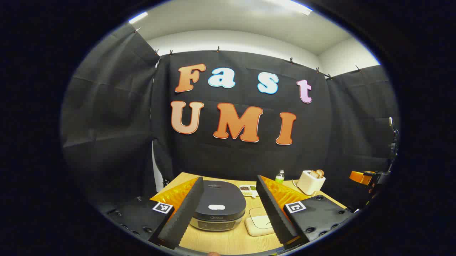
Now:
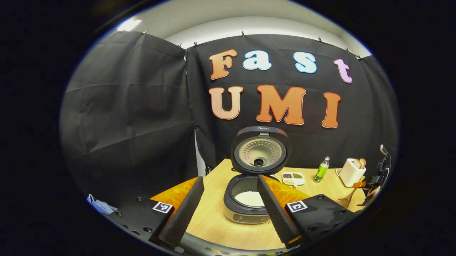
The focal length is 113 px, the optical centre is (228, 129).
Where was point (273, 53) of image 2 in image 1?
[239, 72]
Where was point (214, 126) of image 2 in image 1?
[171, 139]
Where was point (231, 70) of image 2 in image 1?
[196, 85]
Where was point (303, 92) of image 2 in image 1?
[260, 111]
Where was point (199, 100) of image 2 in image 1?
[160, 111]
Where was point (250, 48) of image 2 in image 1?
[219, 65]
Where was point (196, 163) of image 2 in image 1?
[153, 175]
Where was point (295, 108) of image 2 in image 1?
[251, 127]
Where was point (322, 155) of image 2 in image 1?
[276, 169]
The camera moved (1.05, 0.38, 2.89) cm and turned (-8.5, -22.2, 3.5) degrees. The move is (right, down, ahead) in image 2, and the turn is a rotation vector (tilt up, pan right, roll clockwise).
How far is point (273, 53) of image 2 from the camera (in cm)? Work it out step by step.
In image 1: (239, 72)
Lens distortion: too large to triangulate
Depth by eye ≈ 68.8 cm
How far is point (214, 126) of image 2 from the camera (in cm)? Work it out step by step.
In image 1: (171, 139)
Lens distortion: too large to triangulate
Depth by eye ≈ 109.0 cm
